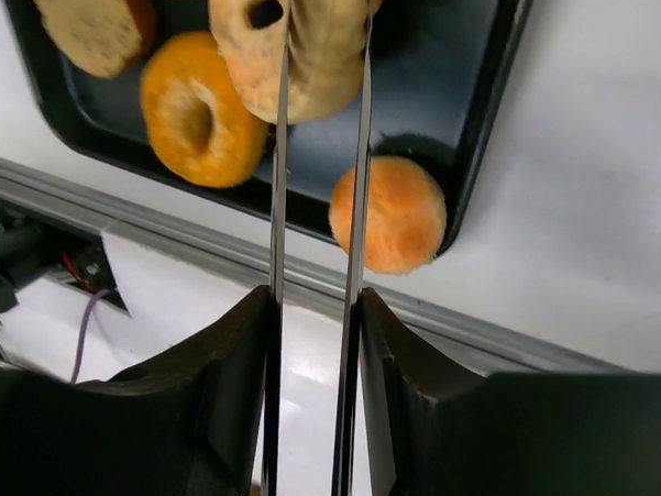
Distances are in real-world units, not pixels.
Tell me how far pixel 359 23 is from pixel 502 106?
8.9 centimetres

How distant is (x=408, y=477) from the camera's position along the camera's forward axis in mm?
64

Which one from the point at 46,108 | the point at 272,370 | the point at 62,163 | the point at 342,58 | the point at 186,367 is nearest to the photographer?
the point at 186,367

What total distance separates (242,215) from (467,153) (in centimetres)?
18.6

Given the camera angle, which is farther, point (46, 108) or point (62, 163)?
point (62, 163)

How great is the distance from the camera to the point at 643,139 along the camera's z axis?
7.70 inches

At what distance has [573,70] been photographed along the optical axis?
0.635ft

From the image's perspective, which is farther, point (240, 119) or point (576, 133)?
point (240, 119)

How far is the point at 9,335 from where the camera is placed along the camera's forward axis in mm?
774

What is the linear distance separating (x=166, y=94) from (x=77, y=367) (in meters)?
0.477

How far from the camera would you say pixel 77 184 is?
1.374 ft

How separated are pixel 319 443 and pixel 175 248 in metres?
0.264

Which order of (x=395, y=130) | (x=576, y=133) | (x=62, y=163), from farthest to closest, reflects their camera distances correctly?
(x=62, y=163)
(x=395, y=130)
(x=576, y=133)

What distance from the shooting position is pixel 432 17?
0.675 ft

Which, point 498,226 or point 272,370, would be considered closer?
point 272,370

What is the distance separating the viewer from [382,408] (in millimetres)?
77

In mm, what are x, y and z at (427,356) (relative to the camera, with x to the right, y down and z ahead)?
(19, 22, 87)

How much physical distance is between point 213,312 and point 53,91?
23.1 centimetres

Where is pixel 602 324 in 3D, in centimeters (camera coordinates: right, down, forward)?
(16.3, 4.6, 25.6)

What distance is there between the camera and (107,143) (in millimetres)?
349

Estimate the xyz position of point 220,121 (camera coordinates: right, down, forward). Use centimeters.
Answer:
(-6.5, -7.5, 25.4)

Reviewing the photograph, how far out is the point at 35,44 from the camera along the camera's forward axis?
318 millimetres

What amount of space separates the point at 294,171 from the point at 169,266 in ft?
0.610
